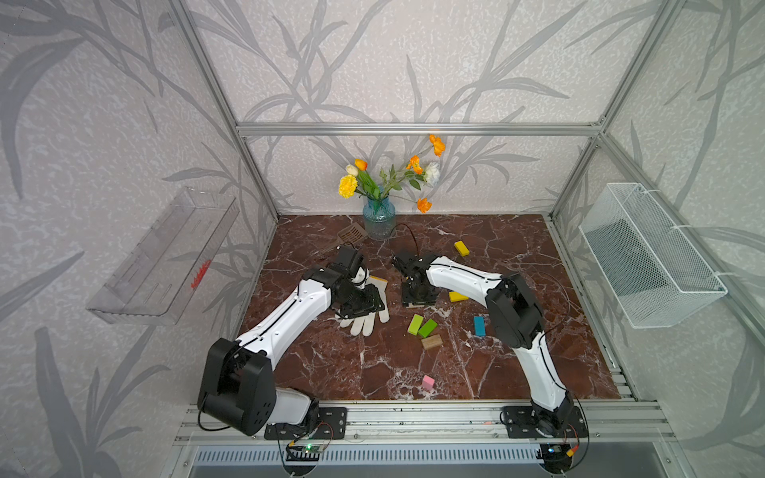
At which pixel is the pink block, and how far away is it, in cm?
(428, 382), 76.8 cm
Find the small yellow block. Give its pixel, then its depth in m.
(459, 244), 1.127 m
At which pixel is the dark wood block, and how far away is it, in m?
(434, 341), 0.882 m
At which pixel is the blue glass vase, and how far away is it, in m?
(383, 231), 1.168 m
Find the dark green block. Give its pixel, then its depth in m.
(427, 329), 0.907 m
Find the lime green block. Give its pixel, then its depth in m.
(416, 320), 0.925 m
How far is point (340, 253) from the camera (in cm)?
68.4
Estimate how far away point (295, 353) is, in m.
0.873
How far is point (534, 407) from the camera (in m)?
0.675
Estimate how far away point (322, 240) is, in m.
1.154
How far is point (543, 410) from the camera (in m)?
0.653
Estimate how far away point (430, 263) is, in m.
0.705
